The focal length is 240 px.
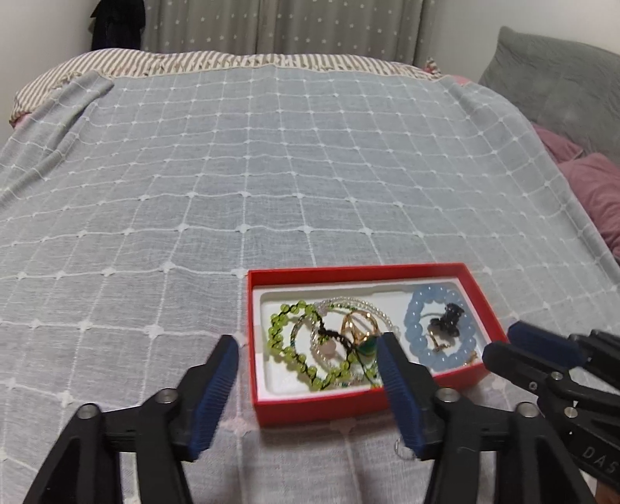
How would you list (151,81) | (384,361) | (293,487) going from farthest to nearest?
(151,81) → (293,487) → (384,361)

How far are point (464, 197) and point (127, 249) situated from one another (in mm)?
522

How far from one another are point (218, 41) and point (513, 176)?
2.414 metres

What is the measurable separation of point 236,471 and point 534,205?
66.5cm

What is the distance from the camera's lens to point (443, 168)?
20.21 inches

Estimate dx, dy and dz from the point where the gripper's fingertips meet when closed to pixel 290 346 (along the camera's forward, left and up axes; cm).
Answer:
(4.2, 1.2, -1.9)

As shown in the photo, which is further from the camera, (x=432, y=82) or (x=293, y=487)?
(x=432, y=82)

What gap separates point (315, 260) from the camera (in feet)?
0.950

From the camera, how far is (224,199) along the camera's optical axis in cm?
34.9

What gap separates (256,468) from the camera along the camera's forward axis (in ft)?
0.465

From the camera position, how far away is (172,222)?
0.304 meters

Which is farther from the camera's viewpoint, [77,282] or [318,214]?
[318,214]

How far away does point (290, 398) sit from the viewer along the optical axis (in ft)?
0.433

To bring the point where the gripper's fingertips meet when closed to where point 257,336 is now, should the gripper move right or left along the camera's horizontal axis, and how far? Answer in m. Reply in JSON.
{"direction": "left", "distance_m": 0.033}

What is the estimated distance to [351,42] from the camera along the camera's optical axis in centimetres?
251.8

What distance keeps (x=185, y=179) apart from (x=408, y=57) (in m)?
3.698

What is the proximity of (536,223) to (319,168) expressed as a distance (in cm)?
42.7

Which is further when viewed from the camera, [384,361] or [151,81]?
[151,81]

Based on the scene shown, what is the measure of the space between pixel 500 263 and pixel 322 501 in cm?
34.9

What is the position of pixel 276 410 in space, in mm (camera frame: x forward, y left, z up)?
(138, 18, -82)

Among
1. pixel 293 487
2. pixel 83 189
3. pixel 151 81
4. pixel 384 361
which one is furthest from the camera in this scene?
pixel 151 81

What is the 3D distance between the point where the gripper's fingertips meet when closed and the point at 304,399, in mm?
36

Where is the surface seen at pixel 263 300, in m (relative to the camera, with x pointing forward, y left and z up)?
(0.194, 0.032, -0.028)

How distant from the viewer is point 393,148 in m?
0.543

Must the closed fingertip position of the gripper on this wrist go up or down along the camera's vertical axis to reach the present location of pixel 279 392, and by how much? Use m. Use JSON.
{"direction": "down", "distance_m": 0.042}

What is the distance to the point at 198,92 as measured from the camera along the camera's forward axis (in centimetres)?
57.4

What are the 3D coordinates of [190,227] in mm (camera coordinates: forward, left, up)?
(301, 137, 39)
